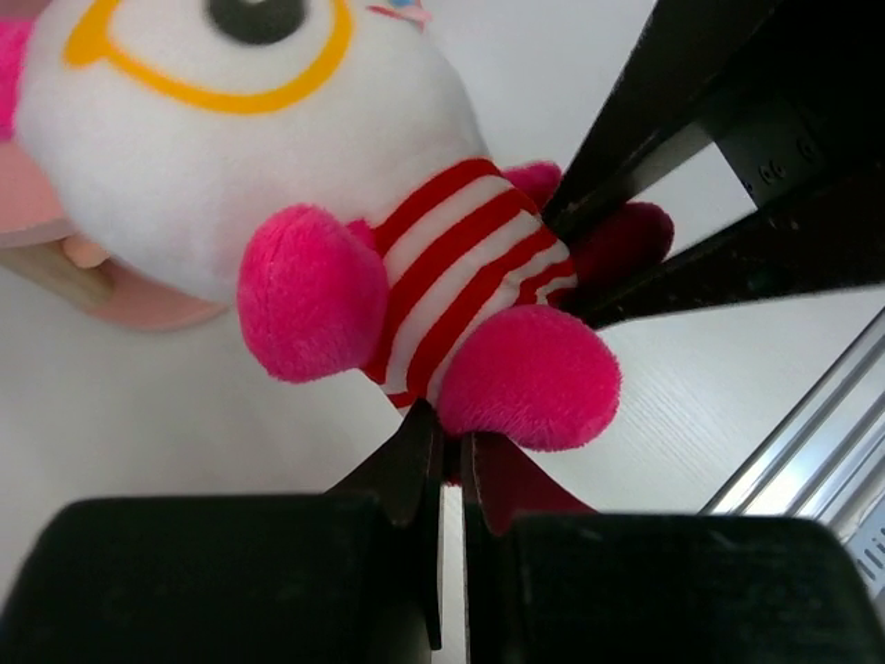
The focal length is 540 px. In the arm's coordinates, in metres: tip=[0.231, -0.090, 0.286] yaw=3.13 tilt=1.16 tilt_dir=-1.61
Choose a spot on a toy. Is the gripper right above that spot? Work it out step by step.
Toy: pixel (457, 277)
Spot straight below the gripper: (453, 402)
Error right in the image ≈ 0.000 m
Error up in the image ≈ 0.020 m
Image right, in the arm's axes = (cos(yaw), sin(yaw)) = (cos(3.13), sin(3.13)) = (-1.000, 0.012)
Image up, in the arm's axes = (-sin(yaw), cos(yaw)) = (-0.012, -1.000)
Move = error right * image right + error up * image up = 0.000 * (-1.000, 0.012) + 0.020 * (-0.012, -1.000) = (0.000, -0.020) m
Goal = tip + move = (0.231, -0.090) + (0.000, -0.020) = (0.231, -0.110) m
Length of the move = sqrt(0.000^2 + (-0.020)^2) = 0.02000 m
Lined up (within 0.02 m)? 0.02000 >= 0.02, so no
